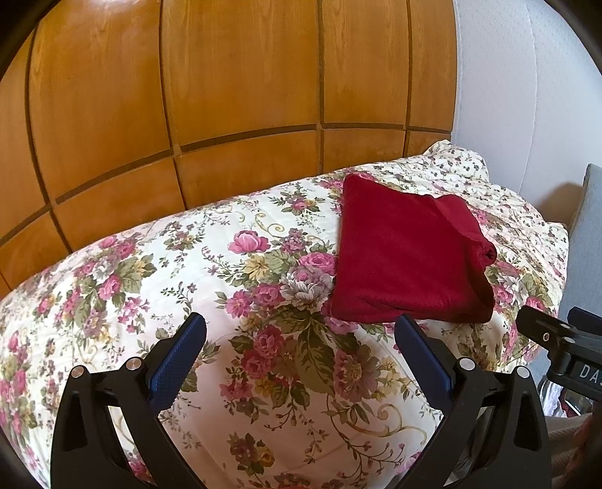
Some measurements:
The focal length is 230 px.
The point at (209, 111): less than 200 mm from camera?
[A] No
[B] Yes
A
Can you tell how far the point at (292, 395) is from the camera?
[A] 189 mm
[B] 418 mm
[C] 281 mm
A
Is the point at (292, 410) farther from the camera than the point at (327, 280), or is it the other way around?
[A] the point at (327, 280)
[B] the point at (292, 410)
A
At what distance from the camera does the point at (413, 152) appear?
[A] 1589 mm
[B] 3079 mm
[C] 820 mm
C
Does the camera see the point at (172, 236) at a greater distance than the point at (332, 306)?
[A] No
[B] Yes
B
If I drew a straight line from the point at (292, 410) to the point at (413, 152), how long would it be?
[A] 3346 mm
[B] 524 mm
[C] 973 mm
[D] 1804 mm
C
